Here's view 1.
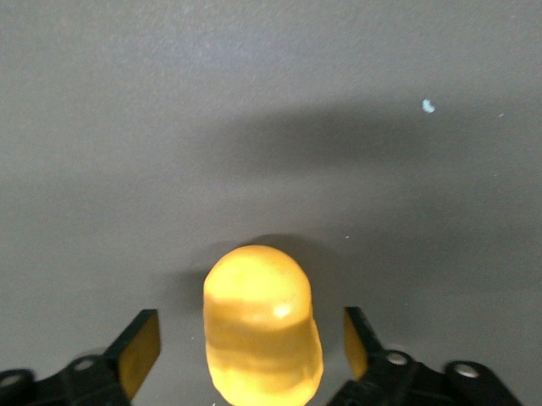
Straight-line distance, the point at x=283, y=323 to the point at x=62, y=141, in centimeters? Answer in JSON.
{"answer_cm": 13.8}
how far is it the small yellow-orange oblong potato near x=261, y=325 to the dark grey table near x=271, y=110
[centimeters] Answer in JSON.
{"answer_cm": 9.5}
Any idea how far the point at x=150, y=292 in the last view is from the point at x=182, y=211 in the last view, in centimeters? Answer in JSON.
{"answer_cm": 5.6}
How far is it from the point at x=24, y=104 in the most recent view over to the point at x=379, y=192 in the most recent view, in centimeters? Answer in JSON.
{"answer_cm": 17.8}
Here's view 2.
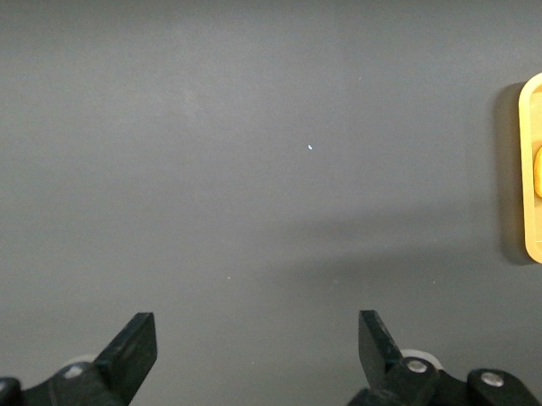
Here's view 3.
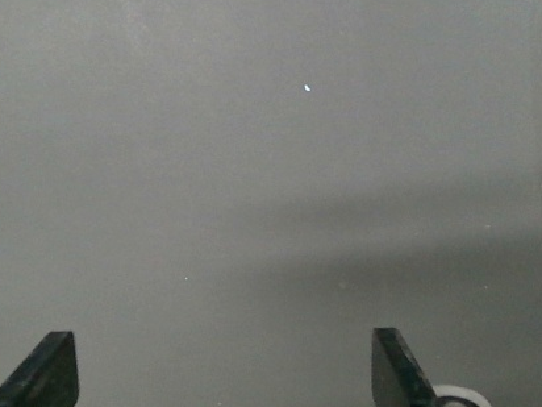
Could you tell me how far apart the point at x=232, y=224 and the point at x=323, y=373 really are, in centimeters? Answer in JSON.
{"answer_cm": 18.7}
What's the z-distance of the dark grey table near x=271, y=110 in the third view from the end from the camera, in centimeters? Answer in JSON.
{"answer_cm": 15.2}
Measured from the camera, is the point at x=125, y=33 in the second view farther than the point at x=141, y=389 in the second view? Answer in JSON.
{"answer": false}
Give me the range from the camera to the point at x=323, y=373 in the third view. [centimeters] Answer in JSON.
{"answer_cm": 55.0}
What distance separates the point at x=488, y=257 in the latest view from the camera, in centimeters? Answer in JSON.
{"answer_cm": 52.8}
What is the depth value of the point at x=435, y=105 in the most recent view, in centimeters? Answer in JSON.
{"answer_cm": 49.3}
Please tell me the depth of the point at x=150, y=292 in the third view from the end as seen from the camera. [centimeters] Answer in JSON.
{"answer_cm": 18.9}
